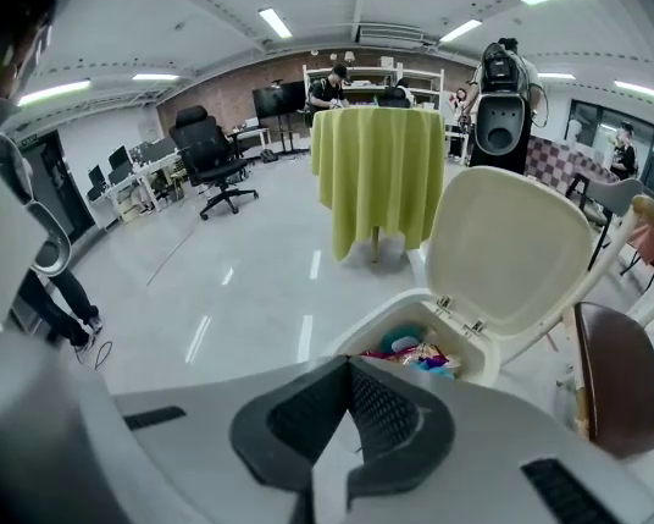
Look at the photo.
<question>Let me know the depth of pixel (276, 363). Answer in a sentence.</question>
<answer>In camera coordinates, pixel (276, 363) has a depth of 0.629 meters.</answer>
<question>closest to cam between pixel (514, 297) and pixel (249, 257)? Answer in a sentence.</question>
<answer>Of pixel (514, 297) and pixel (249, 257), the shallower in depth is pixel (514, 297).</answer>
<question>Can you see whether pixel (262, 138) or pixel (353, 246) is farther from the camera? Answer in a sentence.</question>
<answer>Out of pixel (262, 138) and pixel (353, 246), the one further from the camera is pixel (262, 138).</answer>
<question>Pixel (288, 310) — depth? Answer in a sentence.</question>
<answer>Pixel (288, 310) lies at roughly 0.805 meters from the camera.</answer>
<question>Tell me the distance from the camera to pixel (284, 191). Answer in a sentence.</question>
<answer>The estimated depth of pixel (284, 191) from the camera is 2.087 meters.</answer>
<question>how far away is pixel (276, 363) from pixel (284, 191)
Answer in a sentence.</question>
<answer>As the crow flies, pixel (284, 191) to pixel (276, 363) is 1.908 meters.</answer>
